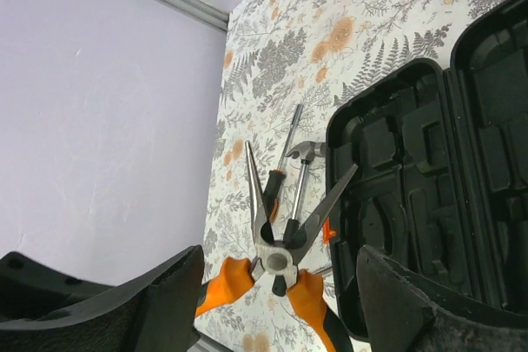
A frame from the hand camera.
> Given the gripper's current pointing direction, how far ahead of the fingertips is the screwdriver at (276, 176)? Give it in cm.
27.8 cm.
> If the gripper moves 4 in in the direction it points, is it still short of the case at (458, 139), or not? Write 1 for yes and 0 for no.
1
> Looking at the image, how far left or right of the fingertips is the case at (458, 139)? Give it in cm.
14.2 cm to the right.
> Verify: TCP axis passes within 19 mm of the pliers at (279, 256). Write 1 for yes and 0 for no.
1
